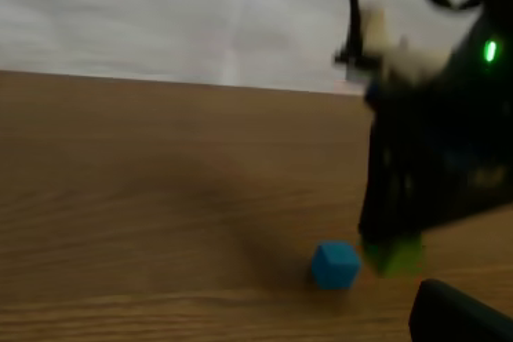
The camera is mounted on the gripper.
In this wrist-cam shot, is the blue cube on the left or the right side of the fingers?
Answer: right
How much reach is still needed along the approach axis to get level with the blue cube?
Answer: 8.1 inches
